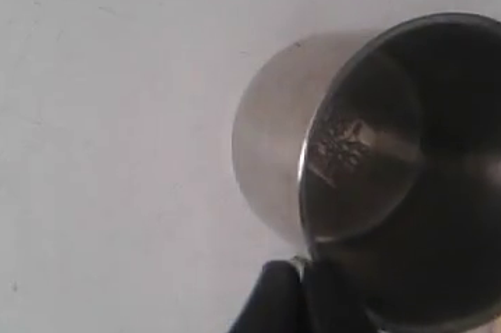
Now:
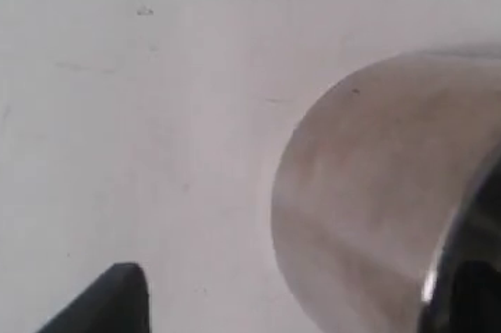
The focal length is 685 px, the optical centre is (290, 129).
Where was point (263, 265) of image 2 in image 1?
[224, 170]
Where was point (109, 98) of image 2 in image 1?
[127, 35]
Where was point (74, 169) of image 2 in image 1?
[98, 81]
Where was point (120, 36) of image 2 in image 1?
out of view
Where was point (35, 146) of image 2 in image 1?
[73, 61]
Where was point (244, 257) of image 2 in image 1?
[211, 162]
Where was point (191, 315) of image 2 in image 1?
[169, 198]
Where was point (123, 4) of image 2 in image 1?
out of view
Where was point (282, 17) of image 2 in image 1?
out of view
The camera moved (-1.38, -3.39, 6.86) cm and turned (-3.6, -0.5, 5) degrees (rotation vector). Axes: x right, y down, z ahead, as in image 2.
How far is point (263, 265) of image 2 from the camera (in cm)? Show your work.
In image 1: (224, 170)
Lens distortion: small
Corrected for the turn = (224, 170) rotated by (3.6, 0.5, -5) degrees = (232, 132)
Shift in y = 132 - 265 = -133 px
Pixels from centre = 132 - 129 = 3 px
Depth = (focal length * move down - pixels from centre * move ahead) / shift = (685 * (-3.39) - 3 * 6.86) / (-133) = (-2322.15 - 20.58) / (-133) = -2342.73 / (-133) = 17.6 cm
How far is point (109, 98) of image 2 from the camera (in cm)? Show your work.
In image 1: (127, 35)
Lens distortion: small
Corrected for the turn = (127, 35) rotated by (3.6, 0.5, -5) degrees = (122, 6)
Shift in y = 6 - 98 = -92 px
Pixels from centre = 6 - 129 = -123 px
Depth = (focal length * move down - pixels from centre * move ahead) / shift = (685 * (-3.39) - (-123) * 6.86) / (-92) = (-2322.15 - (-843.78)) / (-92) = -1478.37 / (-92) = 16.1 cm
